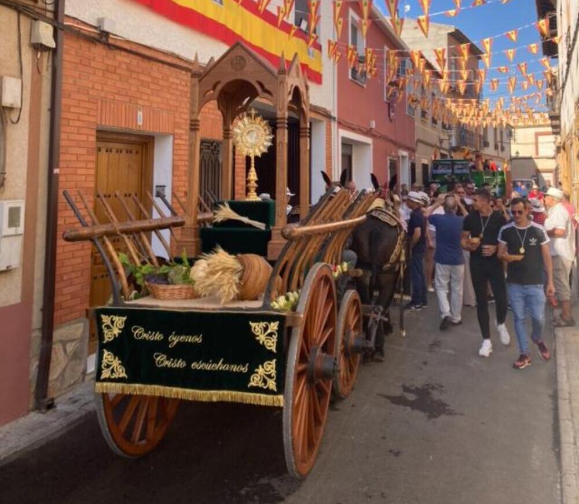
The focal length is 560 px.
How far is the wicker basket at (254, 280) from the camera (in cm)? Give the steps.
Endpoints: (253, 254), (253, 300)
Real size ≈ 28.0 cm
Apparent size = 300 - 254 = 46 px
Depth = focal length * real size / apparent size = 560 * 28.0 / 46 = 340.9 cm
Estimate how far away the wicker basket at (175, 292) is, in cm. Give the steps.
Endpoints: (148, 291), (196, 292)
Real size ≈ 30.3 cm
Apparent size = sqrt((196 - 148)^2 + (292 - 291)^2) = 48 px
Depth = focal length * real size / apparent size = 560 * 30.3 / 48 = 353.5 cm
